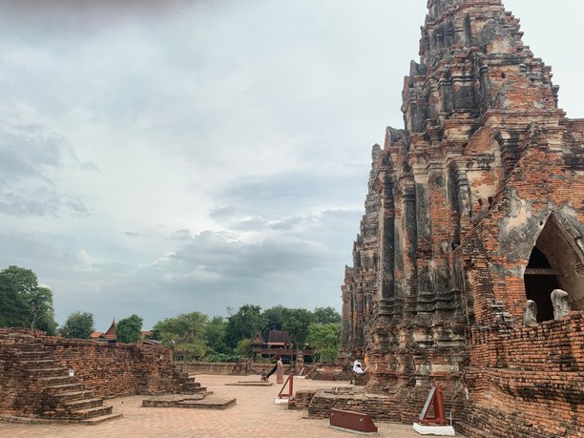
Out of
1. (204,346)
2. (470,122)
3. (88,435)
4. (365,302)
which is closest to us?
(88,435)

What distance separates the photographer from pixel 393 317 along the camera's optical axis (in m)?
15.7

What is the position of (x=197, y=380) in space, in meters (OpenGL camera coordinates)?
(-6.58, -11.19, -31.96)

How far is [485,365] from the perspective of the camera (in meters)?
9.83

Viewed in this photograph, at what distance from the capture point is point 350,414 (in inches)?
408

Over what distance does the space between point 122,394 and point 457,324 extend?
1266cm

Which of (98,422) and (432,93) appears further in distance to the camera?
(432,93)

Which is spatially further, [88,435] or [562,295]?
[88,435]

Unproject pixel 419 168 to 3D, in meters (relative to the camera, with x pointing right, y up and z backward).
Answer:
(4.22, 1.67, -15.22)

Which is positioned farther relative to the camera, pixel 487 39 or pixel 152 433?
pixel 487 39

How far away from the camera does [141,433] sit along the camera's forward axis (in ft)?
32.8

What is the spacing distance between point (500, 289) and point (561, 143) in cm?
477

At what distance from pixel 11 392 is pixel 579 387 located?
1208 centimetres

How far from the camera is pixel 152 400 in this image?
15.0 m

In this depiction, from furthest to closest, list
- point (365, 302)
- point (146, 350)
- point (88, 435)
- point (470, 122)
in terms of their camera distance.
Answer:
point (365, 302)
point (146, 350)
point (470, 122)
point (88, 435)

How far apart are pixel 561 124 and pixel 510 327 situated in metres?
7.62

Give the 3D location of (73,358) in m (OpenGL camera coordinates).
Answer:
(-7.14, -4.55, -15.06)

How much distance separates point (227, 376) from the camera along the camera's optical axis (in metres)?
37.5

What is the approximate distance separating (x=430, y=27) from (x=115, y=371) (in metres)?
18.4

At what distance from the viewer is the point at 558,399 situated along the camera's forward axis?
6741 millimetres

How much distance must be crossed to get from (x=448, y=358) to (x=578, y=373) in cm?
590

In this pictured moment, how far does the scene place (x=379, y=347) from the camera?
15489 millimetres

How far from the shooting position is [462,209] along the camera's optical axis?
13.3 meters
